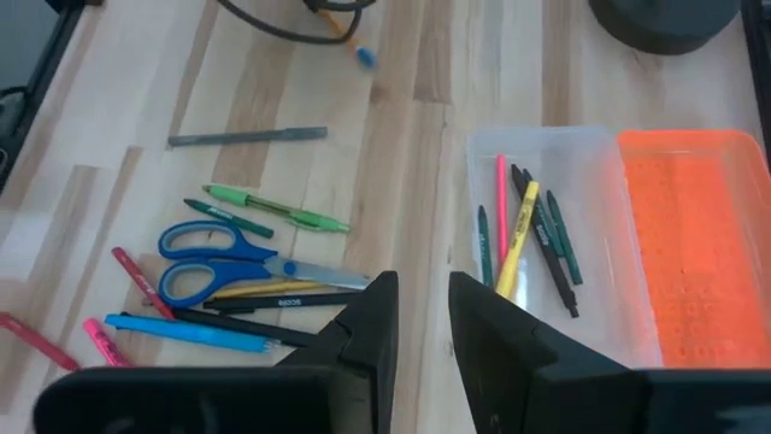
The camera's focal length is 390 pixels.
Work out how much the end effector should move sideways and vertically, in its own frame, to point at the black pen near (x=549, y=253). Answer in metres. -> Right: 0.132 meters; down: 0.091 meters.
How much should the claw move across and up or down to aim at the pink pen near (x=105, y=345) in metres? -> Left: 0.237 meters; down: 0.148 meters.
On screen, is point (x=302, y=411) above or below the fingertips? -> Below.
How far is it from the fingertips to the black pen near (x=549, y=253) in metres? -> ~0.267 meters.
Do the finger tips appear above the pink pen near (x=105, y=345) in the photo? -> Yes.
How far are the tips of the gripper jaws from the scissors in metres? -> ~0.264 meters.
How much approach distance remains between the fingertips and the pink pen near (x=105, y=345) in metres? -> ~0.161 meters.
